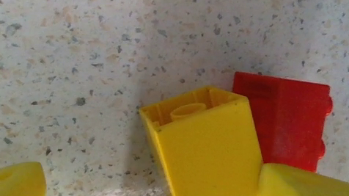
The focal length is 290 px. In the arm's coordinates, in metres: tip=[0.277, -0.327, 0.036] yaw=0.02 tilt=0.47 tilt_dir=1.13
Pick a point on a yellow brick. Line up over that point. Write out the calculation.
Yellow brick: pixel (209, 169)
Where the gripper would land: (138, 153)
Gap right in the image ~ 0.017 m
Gap up in the image ~ 0.005 m, after correcting for the viewing angle (in raw pixels, the point is below the landing spot)
Image right, in the arm's axes = (cos(yaw), sin(yaw)) = (cos(0.02), sin(0.02)) = (1.000, 0.020)
Image up, in the arm's axes = (-sin(yaw), cos(yaw)) = (-0.020, 1.000)
Move = gap right * image right + gap up * image up = 0.017 * (1.000, 0.020) + 0.005 * (-0.020, 1.000) = (0.017, 0.005) m
Target = tip + move = (0.277, -0.327) + (0.017, 0.005) = (0.294, -0.322) m
Distance to move = sqrt(0.017**2 + 0.005**2) = 0.018 m
Lined up already (within 0.02 m)? 0.018 < 0.02, so yes
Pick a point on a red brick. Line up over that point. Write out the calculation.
Red brick: pixel (286, 122)
Where the gripper would land: (138, 153)
Gap right in the image ~ 0.044 m
Gap up in the image ~ 0.018 m
Image right, in the arm's axes = (cos(yaw), sin(yaw)) = (cos(0.02), sin(0.02)) = (1.000, 0.020)
Image up, in the arm's axes = (-sin(yaw), cos(yaw)) = (-0.020, 1.000)
Move = gap right * image right + gap up * image up = 0.044 * (1.000, 0.020) + 0.018 * (-0.020, 1.000) = (0.044, 0.019) m
Target = tip + move = (0.277, -0.327) + (0.044, 0.019) = (0.321, -0.308) m
Distance to move = sqrt(0.044**2 + 0.019**2) = 0.048 m
Lined up already (within 0.02 m)? 0.048 >= 0.02, so no
